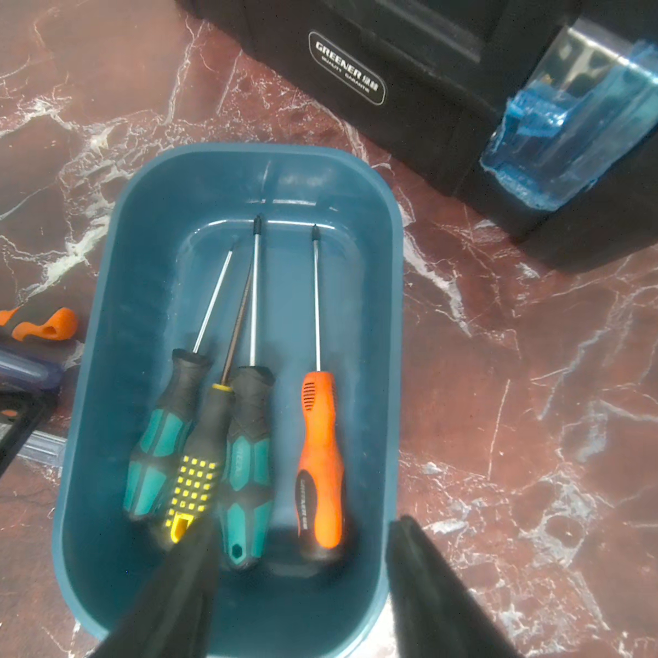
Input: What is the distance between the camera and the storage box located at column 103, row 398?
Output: Approximately 20.7 centimetres.
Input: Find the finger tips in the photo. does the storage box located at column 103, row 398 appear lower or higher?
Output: Higher.
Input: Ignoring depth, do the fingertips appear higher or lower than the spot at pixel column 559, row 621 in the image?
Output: Higher.
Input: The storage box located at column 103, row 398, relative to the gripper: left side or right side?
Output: Left.
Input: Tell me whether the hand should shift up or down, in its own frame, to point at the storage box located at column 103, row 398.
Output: Down.
